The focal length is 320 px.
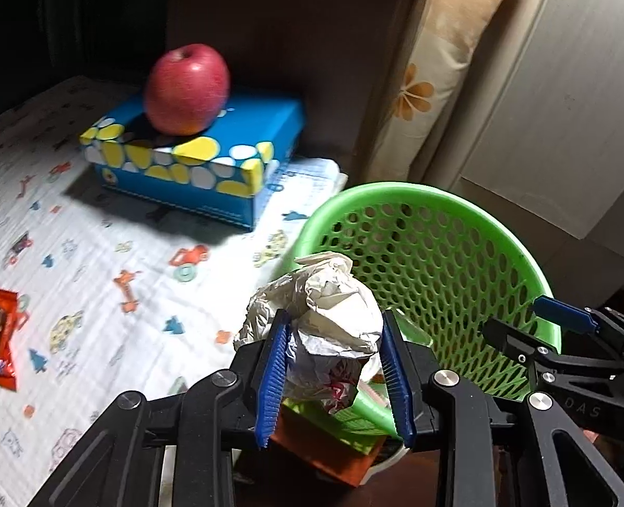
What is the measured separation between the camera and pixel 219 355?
0.801 ft

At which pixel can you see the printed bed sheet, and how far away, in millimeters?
(72, 259), 278 millimeters

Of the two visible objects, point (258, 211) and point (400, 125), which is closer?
point (258, 211)

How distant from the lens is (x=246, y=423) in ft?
0.22

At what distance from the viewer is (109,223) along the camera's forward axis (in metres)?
0.31

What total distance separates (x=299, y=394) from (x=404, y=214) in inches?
10.94

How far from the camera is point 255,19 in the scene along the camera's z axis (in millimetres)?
298

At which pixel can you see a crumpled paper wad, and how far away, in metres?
(320,319), 0.110 metres

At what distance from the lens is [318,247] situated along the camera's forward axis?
11.15 inches

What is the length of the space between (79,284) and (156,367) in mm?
128

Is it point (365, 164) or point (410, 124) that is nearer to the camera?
point (365, 164)

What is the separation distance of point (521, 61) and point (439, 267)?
0.39m

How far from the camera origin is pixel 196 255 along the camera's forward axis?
30.2cm

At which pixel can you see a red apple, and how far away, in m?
(187, 88), 0.237 m

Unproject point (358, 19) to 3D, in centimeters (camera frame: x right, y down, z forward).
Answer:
(4.5, -24.6, 27.1)

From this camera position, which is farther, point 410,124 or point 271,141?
point 410,124

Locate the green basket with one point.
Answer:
(438, 207)

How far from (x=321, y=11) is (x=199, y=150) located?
200 millimetres

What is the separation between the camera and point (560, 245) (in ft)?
2.04

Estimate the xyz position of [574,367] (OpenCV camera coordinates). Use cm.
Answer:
(13.2, 6.1, 11.6)

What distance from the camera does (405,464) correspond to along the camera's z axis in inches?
27.36
